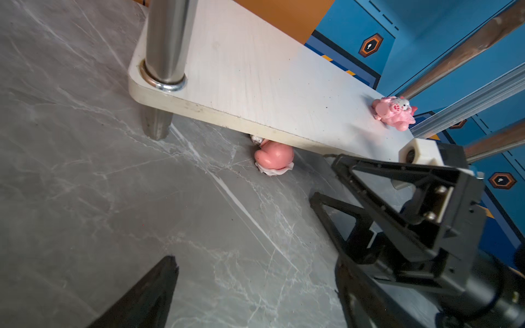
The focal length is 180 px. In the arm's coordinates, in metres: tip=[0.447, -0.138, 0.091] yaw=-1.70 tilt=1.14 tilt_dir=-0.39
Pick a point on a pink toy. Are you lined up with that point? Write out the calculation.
Pink toy: at (394, 111)
Where the gripper would land, going straight down: (207, 277)
Offset right in the picture: about 0.252 m
Offset up in the picture: about 0.221 m
Picture right, in the arm's axes = (cos(yaw), sin(yaw)) = (cos(-1.70), sin(-1.70)) = (-0.129, -0.992)
Picture up, in the arm's axes = (-sin(yaw), cos(yaw)) = (0.992, -0.129)
Move = offset right * picture right + offset up * picture up = 0.252 * (-0.129, -0.992) + 0.221 * (0.992, -0.129) = (0.187, -0.278) m
New position = tip + move = (0.447, -0.138) + (0.187, -0.278) = (0.634, -0.416) m
Distance to move = sqrt(0.187^2 + (-0.278)^2) = 0.335 m
Lined up (within 0.02 m)? 0.335 >= 0.02, so no
